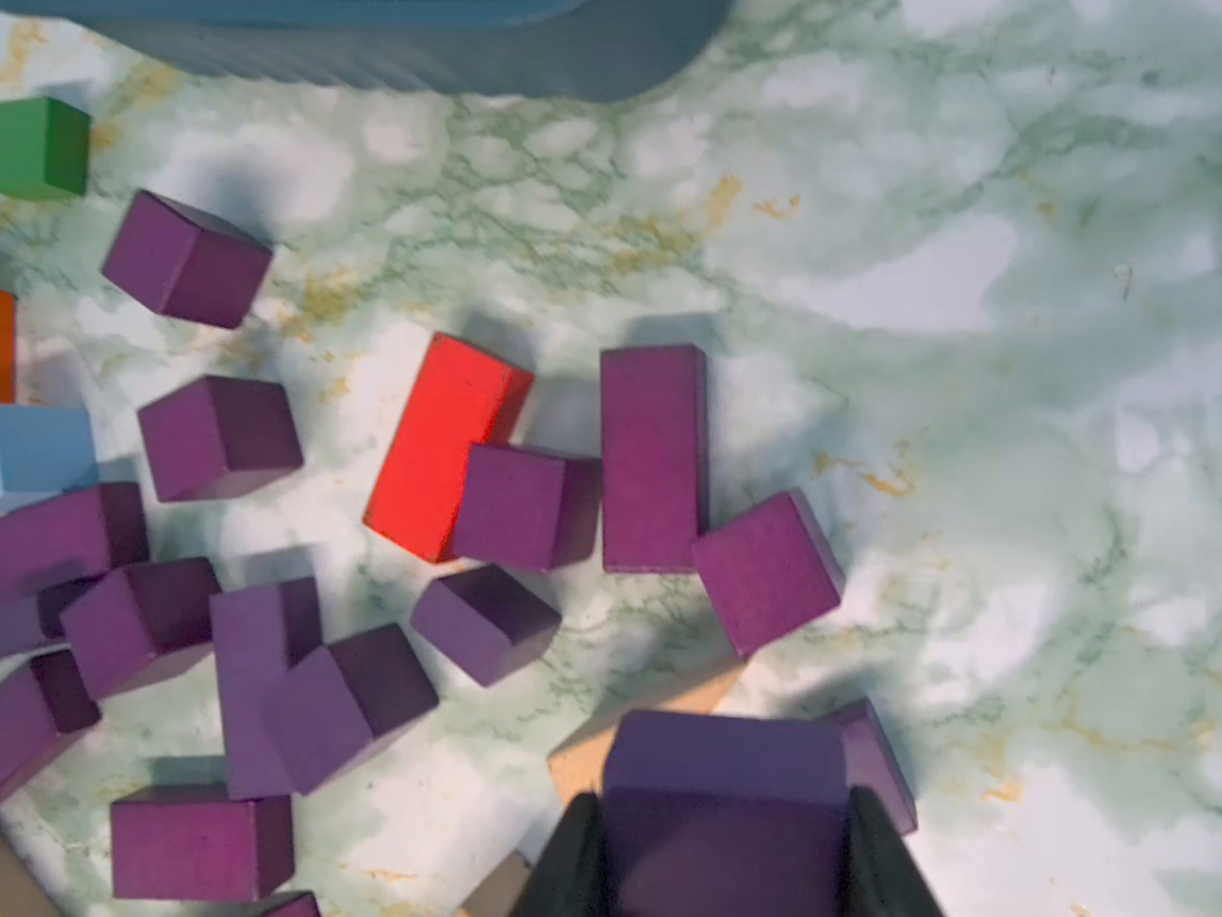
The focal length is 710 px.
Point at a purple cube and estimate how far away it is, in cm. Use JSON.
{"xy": [186, 262], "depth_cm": 22.0}
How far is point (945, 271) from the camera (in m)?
0.198
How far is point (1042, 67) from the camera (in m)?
0.196
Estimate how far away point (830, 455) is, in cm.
20.2
